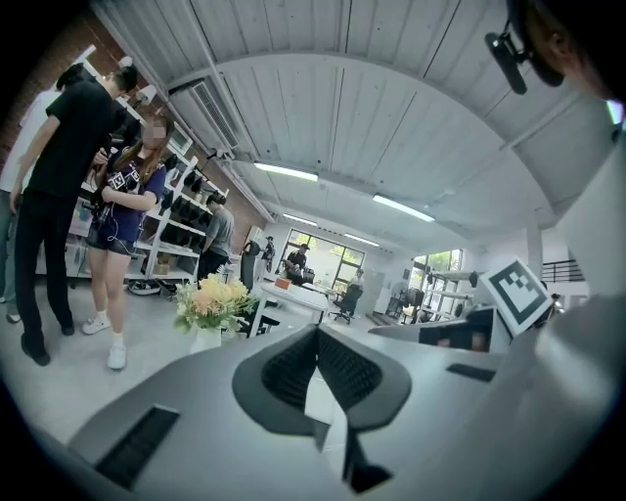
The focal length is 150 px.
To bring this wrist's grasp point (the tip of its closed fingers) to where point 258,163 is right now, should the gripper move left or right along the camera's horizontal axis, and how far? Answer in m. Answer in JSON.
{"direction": "left", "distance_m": 0.957}

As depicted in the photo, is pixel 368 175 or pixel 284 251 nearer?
pixel 368 175

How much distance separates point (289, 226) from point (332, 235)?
1.56 meters

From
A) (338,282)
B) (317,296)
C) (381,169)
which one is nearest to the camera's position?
(317,296)

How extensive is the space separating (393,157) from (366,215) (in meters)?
2.05

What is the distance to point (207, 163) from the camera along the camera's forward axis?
2.41m

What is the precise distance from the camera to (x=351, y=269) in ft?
16.16

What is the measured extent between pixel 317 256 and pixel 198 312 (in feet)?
15.62

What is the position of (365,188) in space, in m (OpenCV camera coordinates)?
(0.991, -1.173, 2.552)

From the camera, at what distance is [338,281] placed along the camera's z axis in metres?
4.92

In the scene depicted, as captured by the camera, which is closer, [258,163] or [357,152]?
[357,152]

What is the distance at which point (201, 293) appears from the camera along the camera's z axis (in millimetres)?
251

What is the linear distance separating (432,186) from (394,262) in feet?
12.04

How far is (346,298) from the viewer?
158.49 inches

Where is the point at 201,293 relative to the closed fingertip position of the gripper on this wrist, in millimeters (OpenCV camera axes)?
(-231, 32, 142)

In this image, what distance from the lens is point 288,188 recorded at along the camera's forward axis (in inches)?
145.37

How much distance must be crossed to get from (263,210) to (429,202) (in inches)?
178.42

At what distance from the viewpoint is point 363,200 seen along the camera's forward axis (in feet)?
10.12

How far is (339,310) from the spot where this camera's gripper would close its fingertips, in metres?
4.41

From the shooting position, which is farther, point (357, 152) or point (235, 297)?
point (357, 152)

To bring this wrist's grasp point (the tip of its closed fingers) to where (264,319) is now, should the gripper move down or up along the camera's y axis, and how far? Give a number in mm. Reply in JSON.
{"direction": "down", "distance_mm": 659}

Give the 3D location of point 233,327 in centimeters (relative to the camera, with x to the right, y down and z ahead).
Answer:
(-17.2, 16.7, 27.8)

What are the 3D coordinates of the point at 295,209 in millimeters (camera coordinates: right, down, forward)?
(-505, -1261, 4411)

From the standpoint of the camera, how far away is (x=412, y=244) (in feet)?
13.47

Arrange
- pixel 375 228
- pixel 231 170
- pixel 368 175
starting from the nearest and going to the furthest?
pixel 368 175, pixel 231 170, pixel 375 228

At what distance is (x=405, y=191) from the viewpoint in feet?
7.56

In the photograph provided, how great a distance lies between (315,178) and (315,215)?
79.92 inches
